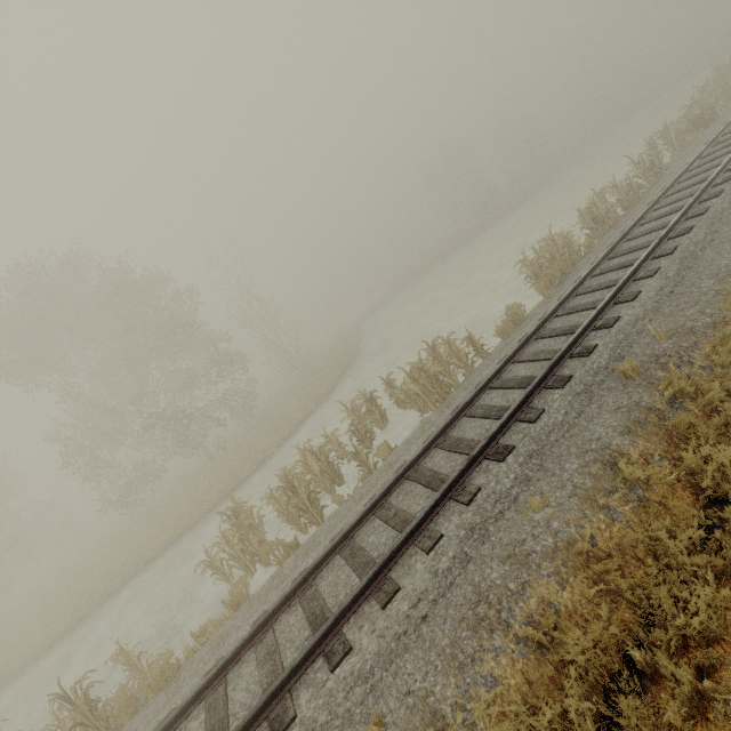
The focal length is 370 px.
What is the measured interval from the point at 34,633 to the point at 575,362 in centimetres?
2668

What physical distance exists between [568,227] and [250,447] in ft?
75.6

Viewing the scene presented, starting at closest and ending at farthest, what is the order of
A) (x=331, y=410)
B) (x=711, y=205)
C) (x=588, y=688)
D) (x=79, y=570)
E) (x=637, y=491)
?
(x=588, y=688) < (x=637, y=491) < (x=711, y=205) < (x=331, y=410) < (x=79, y=570)

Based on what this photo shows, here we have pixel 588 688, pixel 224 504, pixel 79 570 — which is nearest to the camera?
pixel 588 688

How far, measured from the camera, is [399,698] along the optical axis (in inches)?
167

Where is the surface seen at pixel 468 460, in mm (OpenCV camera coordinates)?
(1845, 1702, 6523)

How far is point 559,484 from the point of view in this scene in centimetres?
534

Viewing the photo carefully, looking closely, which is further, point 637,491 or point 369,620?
point 369,620

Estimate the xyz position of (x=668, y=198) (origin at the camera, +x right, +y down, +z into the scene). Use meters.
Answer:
(9.95, -5.49, 11.99)

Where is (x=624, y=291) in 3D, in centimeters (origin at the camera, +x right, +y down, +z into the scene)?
(609, -174, 861)

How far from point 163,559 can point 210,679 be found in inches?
504

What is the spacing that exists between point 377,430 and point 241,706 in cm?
905

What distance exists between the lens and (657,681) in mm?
3457

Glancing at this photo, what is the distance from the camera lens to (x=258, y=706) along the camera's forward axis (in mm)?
4910

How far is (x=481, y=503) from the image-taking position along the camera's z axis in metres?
5.81

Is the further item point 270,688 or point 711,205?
point 711,205

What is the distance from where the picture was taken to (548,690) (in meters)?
3.77

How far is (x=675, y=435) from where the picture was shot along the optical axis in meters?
5.16

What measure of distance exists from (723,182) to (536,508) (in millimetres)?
11536

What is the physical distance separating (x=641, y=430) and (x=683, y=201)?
9753mm

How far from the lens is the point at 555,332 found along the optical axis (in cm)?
893

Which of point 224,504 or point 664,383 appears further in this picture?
point 224,504

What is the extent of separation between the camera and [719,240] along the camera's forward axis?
8.17 m
